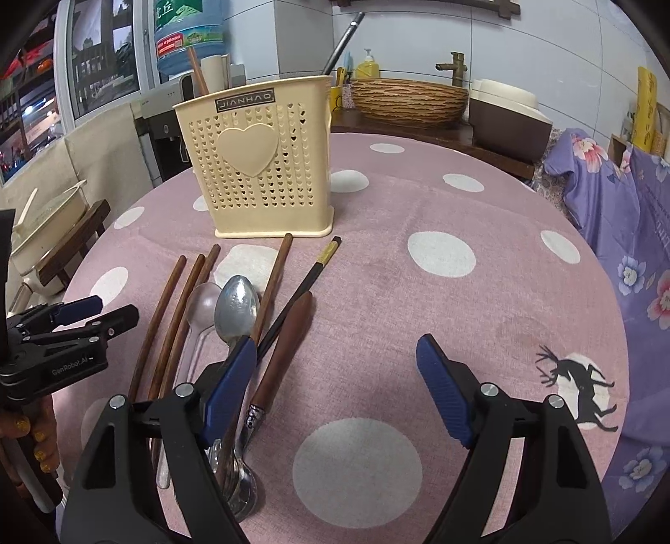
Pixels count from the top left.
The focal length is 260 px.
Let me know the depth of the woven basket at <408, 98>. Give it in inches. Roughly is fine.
roughly 22 inches
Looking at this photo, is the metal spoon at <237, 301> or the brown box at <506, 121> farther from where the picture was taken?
the brown box
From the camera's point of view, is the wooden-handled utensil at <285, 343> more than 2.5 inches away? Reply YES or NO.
YES
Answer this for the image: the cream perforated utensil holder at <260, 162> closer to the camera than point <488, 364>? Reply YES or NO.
NO
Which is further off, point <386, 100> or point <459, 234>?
point <386, 100>
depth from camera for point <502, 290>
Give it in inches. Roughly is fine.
roughly 8 inches
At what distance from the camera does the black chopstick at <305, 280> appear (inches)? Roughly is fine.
roughly 8 inches
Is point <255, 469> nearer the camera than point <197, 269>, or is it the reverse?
point <255, 469>
